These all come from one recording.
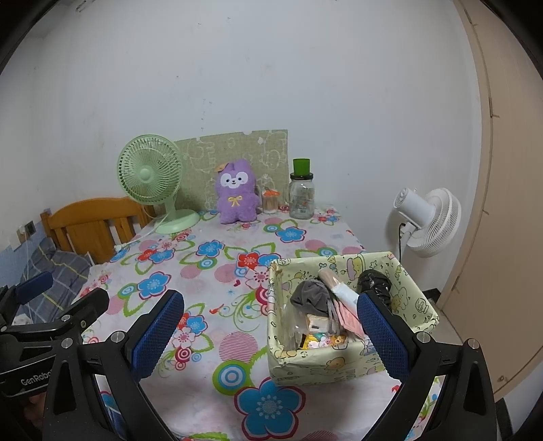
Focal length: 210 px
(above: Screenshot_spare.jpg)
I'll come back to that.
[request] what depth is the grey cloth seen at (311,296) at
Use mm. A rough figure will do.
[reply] Roughly 252 mm
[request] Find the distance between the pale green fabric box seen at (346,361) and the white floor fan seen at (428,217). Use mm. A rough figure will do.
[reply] Roughly 696 mm
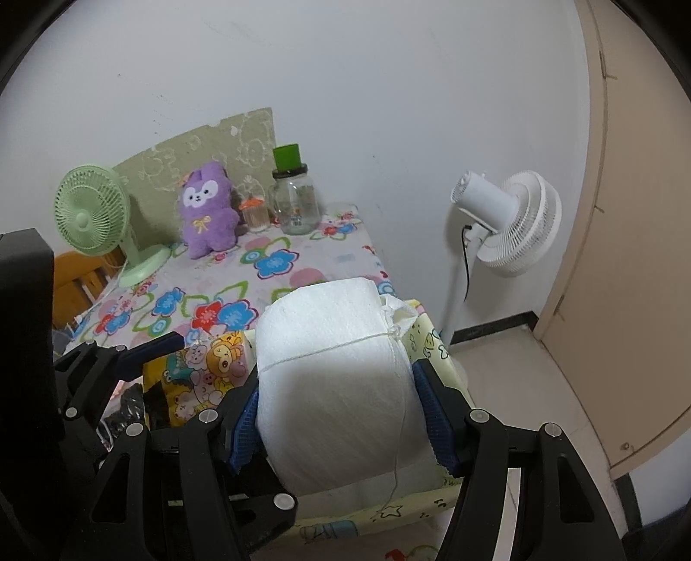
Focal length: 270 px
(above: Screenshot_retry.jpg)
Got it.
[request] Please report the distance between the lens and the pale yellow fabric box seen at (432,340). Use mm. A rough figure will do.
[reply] Roughly 182 mm
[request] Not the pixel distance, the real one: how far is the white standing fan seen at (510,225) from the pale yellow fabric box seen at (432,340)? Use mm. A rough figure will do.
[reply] Roughly 515 mm
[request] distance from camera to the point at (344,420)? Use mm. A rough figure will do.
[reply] Roughly 89 mm
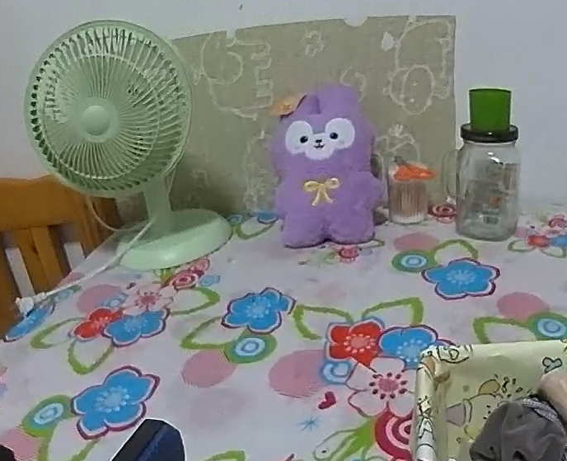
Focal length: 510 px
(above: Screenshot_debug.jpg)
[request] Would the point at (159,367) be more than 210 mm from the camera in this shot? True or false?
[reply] True
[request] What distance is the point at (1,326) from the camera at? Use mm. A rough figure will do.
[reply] Roughly 991 mm
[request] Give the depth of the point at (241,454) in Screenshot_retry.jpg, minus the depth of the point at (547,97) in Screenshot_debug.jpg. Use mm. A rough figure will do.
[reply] -585 mm
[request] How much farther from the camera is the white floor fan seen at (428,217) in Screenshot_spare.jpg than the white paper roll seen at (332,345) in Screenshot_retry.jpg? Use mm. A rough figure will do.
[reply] 505 mm
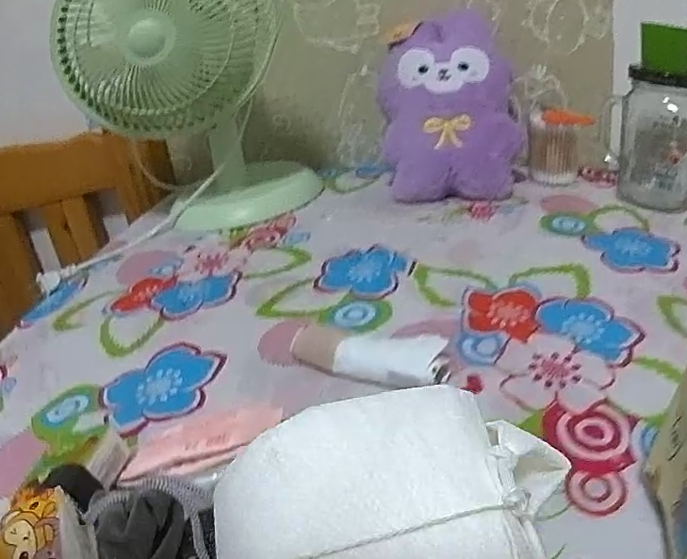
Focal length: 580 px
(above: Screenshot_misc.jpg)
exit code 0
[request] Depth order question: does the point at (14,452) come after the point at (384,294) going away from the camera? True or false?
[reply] False
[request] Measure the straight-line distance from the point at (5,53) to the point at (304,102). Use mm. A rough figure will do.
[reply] Roughly 489 mm
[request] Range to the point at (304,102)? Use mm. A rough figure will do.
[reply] Roughly 707 mm
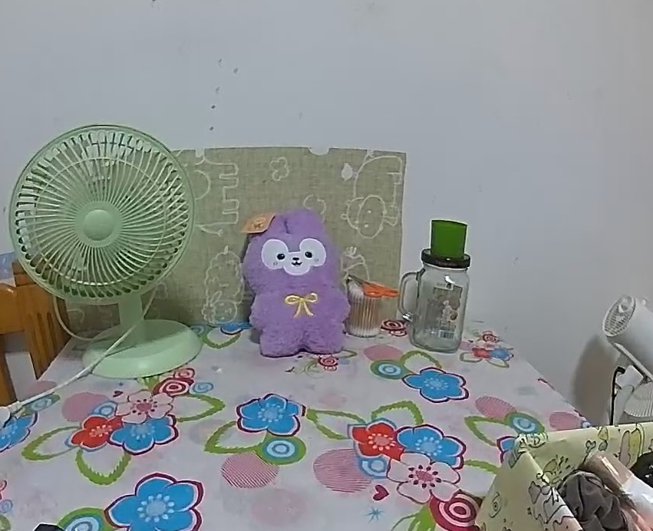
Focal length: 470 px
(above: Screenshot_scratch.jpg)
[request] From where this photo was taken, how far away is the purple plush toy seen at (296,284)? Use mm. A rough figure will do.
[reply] Roughly 652 mm
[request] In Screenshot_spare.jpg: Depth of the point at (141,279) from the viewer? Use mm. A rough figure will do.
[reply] Roughly 423 mm
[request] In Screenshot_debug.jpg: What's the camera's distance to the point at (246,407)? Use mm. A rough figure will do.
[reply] Roughly 392 mm
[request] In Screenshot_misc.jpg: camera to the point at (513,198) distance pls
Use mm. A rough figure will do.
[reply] Roughly 562 mm
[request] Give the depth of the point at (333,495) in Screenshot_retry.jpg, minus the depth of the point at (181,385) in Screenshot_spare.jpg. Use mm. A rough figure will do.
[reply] -58 mm
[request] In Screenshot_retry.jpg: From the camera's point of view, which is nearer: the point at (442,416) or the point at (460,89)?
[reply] The point at (442,416)
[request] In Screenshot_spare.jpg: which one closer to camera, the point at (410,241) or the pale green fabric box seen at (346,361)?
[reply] The pale green fabric box seen at (346,361)
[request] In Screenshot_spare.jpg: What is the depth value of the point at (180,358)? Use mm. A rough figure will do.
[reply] Roughly 252 mm
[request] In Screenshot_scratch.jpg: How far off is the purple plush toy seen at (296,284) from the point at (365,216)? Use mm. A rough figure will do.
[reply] Roughly 194 mm
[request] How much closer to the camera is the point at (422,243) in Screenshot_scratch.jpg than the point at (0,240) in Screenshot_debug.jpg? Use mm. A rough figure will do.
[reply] 126 mm
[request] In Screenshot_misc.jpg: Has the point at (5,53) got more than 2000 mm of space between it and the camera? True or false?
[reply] False
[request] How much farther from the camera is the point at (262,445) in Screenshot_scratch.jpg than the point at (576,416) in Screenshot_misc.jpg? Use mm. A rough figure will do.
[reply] 160 mm
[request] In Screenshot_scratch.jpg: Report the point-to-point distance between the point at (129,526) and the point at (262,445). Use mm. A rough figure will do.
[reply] Roughly 160 mm
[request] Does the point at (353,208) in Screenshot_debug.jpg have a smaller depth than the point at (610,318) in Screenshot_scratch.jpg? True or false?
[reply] True
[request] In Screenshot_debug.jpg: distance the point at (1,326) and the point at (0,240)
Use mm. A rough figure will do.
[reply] Roughly 201 mm
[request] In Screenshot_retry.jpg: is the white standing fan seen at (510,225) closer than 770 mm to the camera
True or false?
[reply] True
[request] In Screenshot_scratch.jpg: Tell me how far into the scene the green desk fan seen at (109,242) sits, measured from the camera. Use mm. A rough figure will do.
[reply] Roughly 486 mm
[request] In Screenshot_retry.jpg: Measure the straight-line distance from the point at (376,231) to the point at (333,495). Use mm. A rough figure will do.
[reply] Roughly 670 mm
